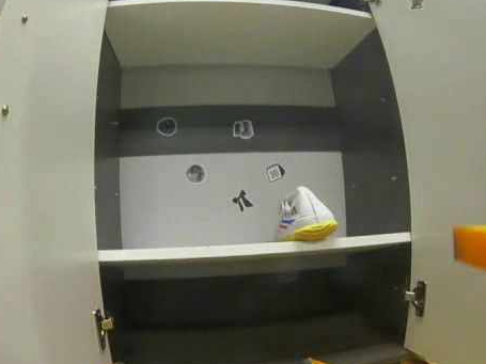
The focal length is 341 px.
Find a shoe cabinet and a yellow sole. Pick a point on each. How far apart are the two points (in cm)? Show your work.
Shoe cabinet: at (226, 152), depth: about 69.1 cm
Yellow sole: at (314, 233), depth: about 41.7 cm
Offset across the image: about 20.9 cm
Depth offset = 69.1 - 41.7 = 27.4 cm
Straight-line distance = sqrt(offset across the image^2 + depth offset^2) = sqrt(20.9^2 + 27.4^2) = 34.5 cm
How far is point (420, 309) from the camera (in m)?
0.407
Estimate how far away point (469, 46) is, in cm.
25.8
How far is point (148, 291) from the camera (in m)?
0.626
